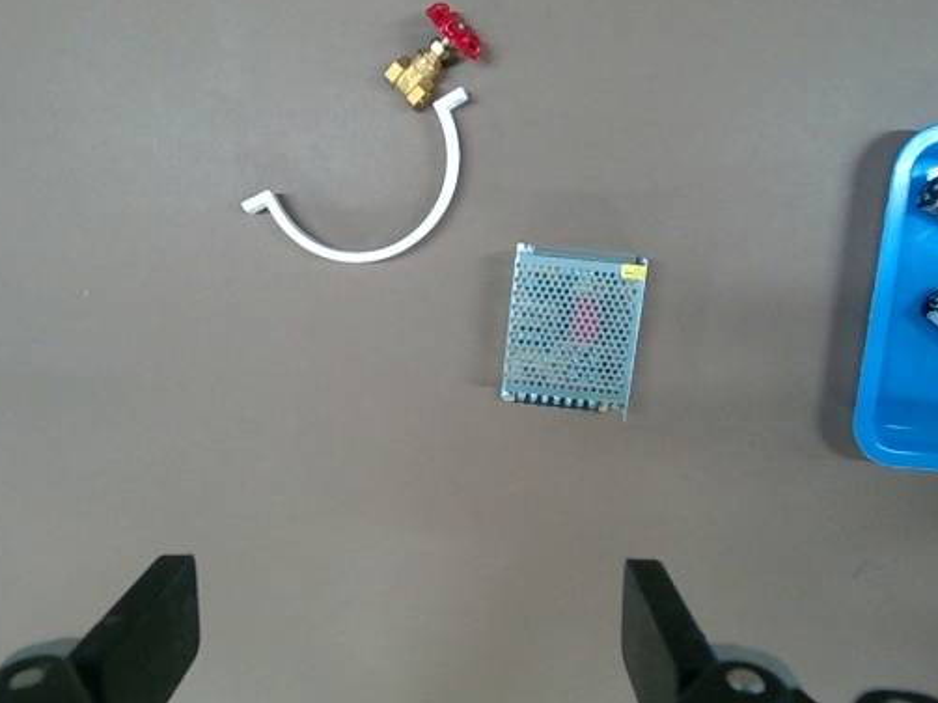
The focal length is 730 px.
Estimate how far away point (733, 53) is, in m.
0.553
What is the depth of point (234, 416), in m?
0.630
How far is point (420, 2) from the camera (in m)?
0.564
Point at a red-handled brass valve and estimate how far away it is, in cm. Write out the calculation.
Position in the image: (414, 75)
Edge pixels: (397, 89), (462, 24)
Size in the image = √((462 − 397)² + (89 − 24)²) = 92 px
Real size ≈ 6.8 cm
Depth = focal length × real size / size in the image = 730 × 6.8 / 92 = 54.0 cm
